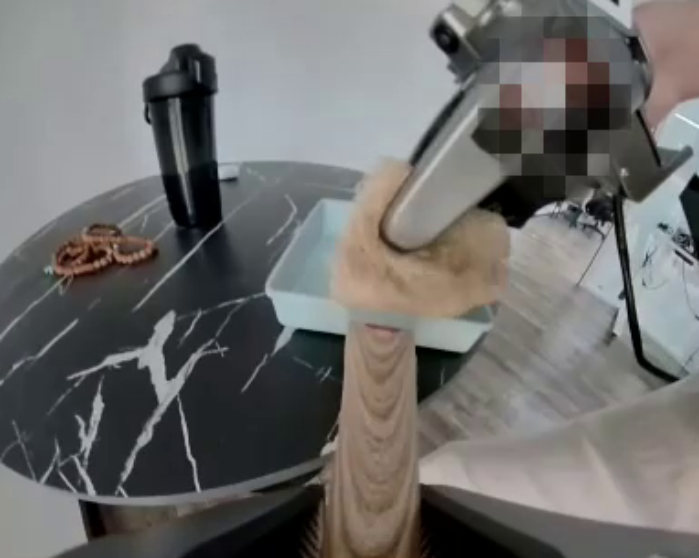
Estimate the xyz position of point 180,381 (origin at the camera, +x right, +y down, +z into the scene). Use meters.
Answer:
(-0.111, 0.061, 0.155)

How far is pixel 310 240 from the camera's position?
294 mm

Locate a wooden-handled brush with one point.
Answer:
(377, 450)

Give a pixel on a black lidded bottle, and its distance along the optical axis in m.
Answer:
(182, 130), 0.291 m

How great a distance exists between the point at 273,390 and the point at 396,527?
11.4 centimetres

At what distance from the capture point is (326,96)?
1002 mm

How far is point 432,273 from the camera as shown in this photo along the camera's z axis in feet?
0.448

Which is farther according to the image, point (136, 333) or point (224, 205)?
point (224, 205)

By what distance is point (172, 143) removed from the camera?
11.60 inches

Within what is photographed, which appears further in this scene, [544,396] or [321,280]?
[544,396]

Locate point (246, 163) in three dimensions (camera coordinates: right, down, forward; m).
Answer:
(-0.264, -0.306, 0.703)

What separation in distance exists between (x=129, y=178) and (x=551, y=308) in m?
2.254

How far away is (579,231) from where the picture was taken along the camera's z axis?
3.494 metres

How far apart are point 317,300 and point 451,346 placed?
0.100m

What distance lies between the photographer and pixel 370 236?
13.6 centimetres

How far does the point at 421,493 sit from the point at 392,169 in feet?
0.451

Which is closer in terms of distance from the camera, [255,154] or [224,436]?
[224,436]

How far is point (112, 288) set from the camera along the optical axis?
0.235 m

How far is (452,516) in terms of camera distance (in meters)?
0.054
